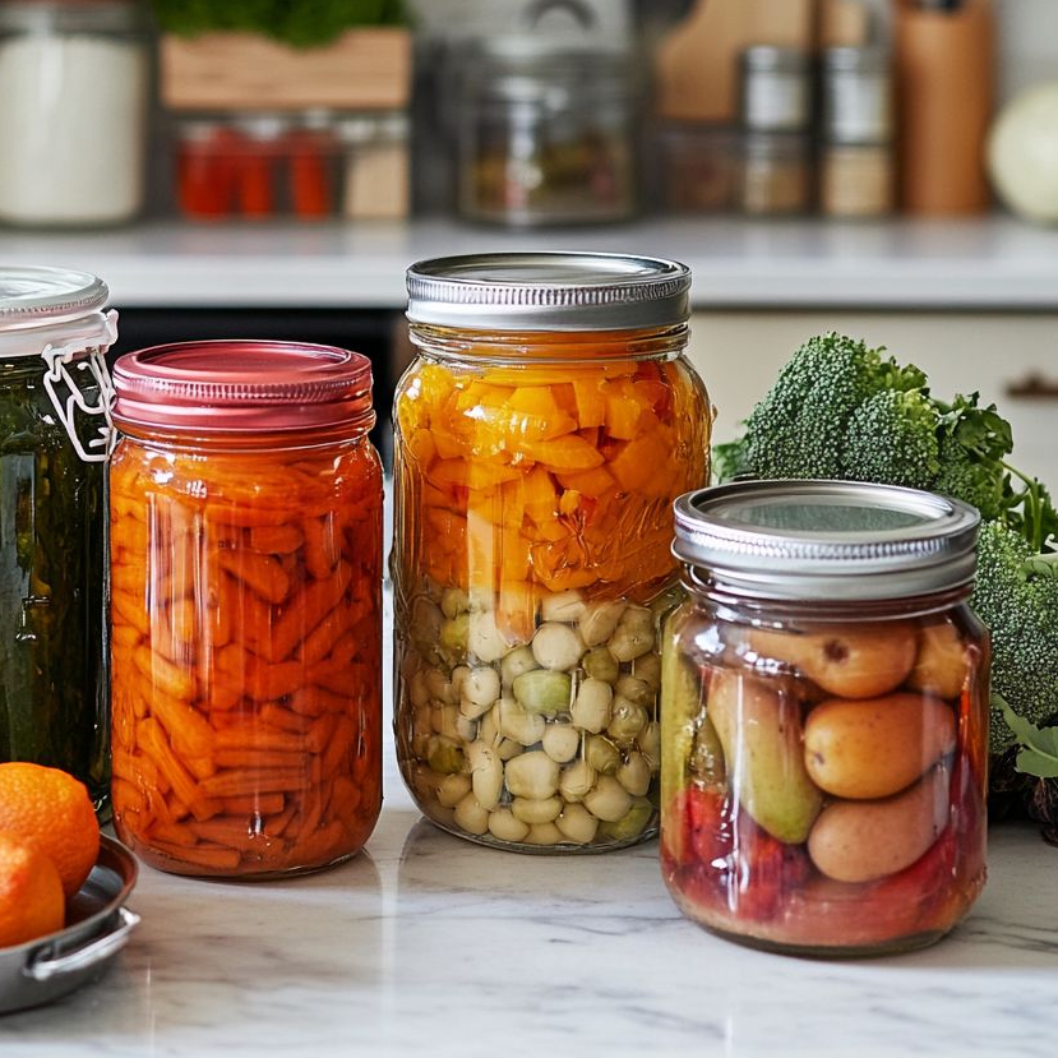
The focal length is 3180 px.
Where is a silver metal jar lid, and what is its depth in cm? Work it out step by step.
Pixel: (826, 539)
Endpoints: (678, 536), (974, 545)
Size in the image = √((974 − 678)² + (545 − 536)²) = 296 px
Real size ≈ 8.4 cm
Depth = focal length × real size / size in the image = 3180 × 8.4 / 296 = 90.2 cm
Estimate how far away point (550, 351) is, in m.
0.98
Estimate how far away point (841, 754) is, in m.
0.90
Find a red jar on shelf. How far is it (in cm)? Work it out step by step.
Pixel: (244, 605)
Endpoints: (244, 341), (249, 874)
Size in the image = √((249 − 244)² + (874 − 341)²) = 533 px
Real size ≈ 16.1 cm
Depth = focal length × real size / size in the image = 3180 × 16.1 / 533 = 96.1 cm
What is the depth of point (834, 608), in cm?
89.7
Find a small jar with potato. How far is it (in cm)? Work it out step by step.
Pixel: (825, 717)
Endpoints: (819, 481), (828, 953)
Size in the image = √((828 − 819)² + (953 − 481)²) = 472 px
Real size ≈ 13.5 cm
Depth = focal length × real size / size in the image = 3180 × 13.5 / 472 = 91.0 cm
